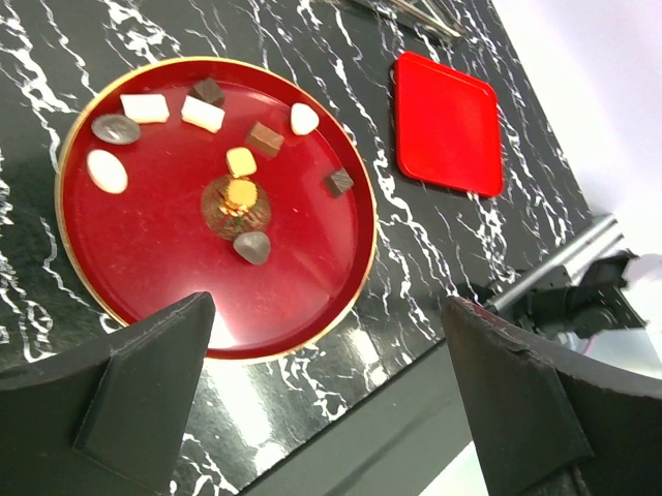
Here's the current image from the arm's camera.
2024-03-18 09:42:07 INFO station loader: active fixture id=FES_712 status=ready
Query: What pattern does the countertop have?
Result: It has a marble-like pattern of white veins on black.
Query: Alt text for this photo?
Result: A robot gripper hovers over a tray holding small blocks and stone-like pieces on a dark marbled surface.
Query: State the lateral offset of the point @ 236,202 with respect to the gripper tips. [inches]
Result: Left by 3.6 inches
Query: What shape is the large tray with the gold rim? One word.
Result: Round
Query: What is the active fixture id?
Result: The active fixture id is FES_712.
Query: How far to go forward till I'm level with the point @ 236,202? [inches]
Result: 8.0 inches
